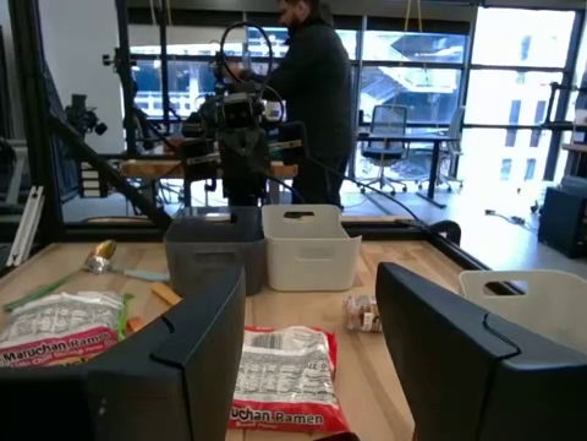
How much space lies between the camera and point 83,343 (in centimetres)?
37.2

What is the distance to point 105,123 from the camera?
218.2 cm

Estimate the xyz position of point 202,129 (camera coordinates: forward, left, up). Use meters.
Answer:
(0.609, 0.141, 0.140)

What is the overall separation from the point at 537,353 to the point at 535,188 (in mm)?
4642

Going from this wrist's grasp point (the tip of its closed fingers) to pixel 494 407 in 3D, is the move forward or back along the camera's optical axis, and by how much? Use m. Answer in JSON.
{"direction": "back", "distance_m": 0.045}

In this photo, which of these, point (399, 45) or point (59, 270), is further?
point (399, 45)

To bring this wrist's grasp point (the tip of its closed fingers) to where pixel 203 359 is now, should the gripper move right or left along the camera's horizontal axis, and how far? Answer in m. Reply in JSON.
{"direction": "left", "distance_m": 0.022}

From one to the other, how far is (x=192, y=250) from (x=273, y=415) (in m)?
0.259

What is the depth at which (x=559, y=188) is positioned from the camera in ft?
10.910

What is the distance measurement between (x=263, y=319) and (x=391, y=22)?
423.6 cm

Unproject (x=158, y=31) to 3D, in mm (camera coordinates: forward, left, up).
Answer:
(3766, 1301, 1819)

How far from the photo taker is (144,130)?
2.179 meters

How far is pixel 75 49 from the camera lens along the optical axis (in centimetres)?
217.6

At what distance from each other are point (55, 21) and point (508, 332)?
2.716 m

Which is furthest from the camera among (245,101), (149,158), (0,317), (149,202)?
(149,158)

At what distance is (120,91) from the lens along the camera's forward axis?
2.207 m

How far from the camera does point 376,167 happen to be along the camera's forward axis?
14.130ft

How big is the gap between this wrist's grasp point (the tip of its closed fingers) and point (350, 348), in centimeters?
35.7

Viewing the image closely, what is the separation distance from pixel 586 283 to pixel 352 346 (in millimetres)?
255

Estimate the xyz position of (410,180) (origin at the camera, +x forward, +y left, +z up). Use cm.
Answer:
(436.6, -126.7, 43.3)

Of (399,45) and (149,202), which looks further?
(399,45)

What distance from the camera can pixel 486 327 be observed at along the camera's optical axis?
7.2 centimetres

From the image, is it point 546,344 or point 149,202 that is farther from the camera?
point 149,202

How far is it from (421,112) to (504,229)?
144.2 cm

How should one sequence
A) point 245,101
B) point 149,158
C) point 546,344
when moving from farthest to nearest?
1. point 149,158
2. point 245,101
3. point 546,344

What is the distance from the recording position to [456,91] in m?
4.106

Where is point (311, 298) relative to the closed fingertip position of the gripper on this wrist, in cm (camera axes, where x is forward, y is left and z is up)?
(44.4, -1.7, -8.9)
